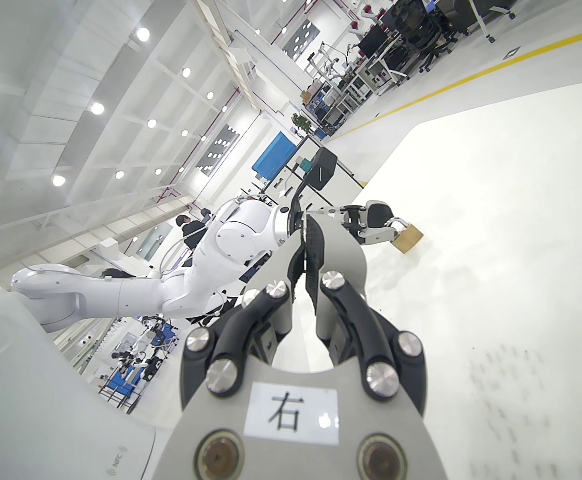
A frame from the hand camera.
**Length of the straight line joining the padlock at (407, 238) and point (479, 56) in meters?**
3.15

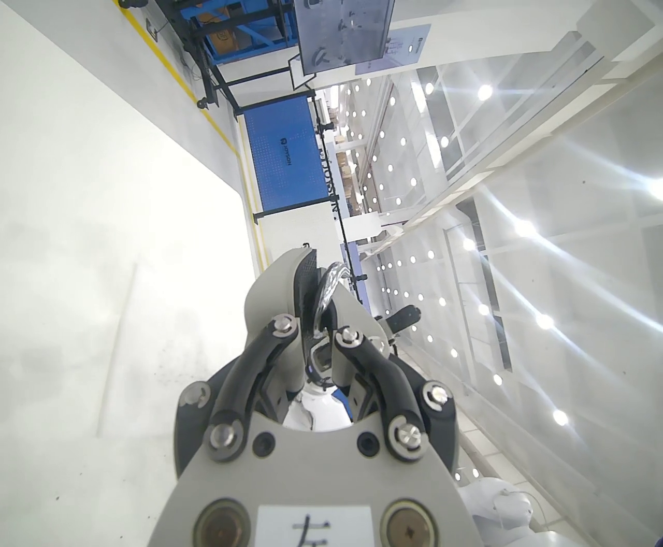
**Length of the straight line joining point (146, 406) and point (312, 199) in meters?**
3.34

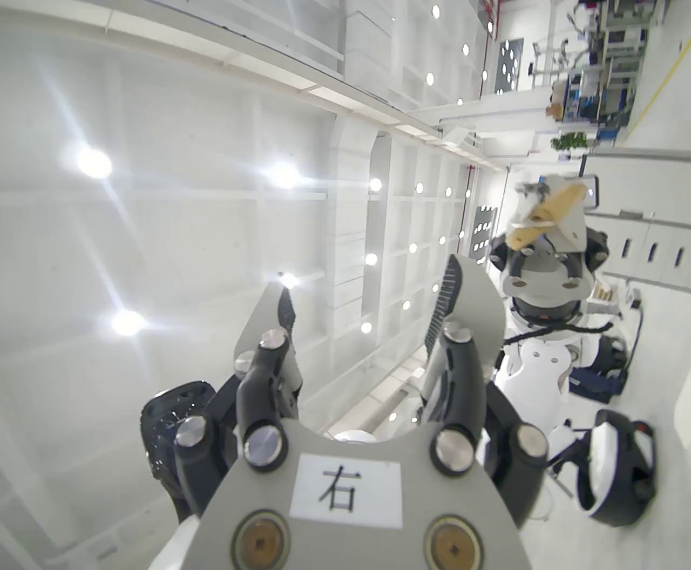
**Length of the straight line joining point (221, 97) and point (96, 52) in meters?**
1.87

